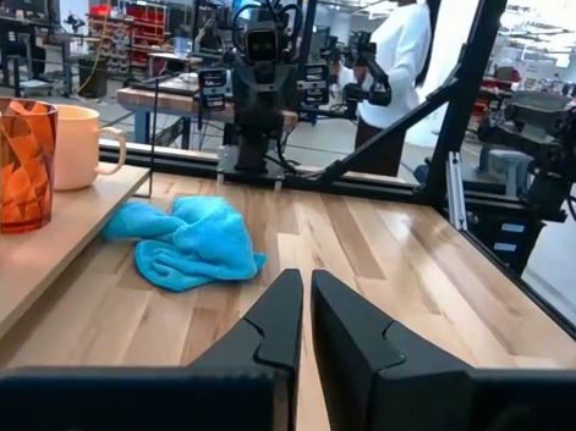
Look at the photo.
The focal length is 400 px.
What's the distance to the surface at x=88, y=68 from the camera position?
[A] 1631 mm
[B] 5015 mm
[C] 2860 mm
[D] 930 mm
[B] 5015 mm
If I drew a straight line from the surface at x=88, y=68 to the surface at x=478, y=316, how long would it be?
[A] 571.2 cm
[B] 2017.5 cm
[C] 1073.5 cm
[A] 571.2 cm
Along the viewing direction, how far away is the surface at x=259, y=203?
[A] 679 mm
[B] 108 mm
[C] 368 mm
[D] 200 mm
[A] 679 mm
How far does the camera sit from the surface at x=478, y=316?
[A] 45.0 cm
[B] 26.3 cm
[A] 45.0 cm
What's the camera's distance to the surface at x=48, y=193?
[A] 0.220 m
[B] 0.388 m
[B] 0.388 m
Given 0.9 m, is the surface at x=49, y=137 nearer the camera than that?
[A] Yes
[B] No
[A] Yes
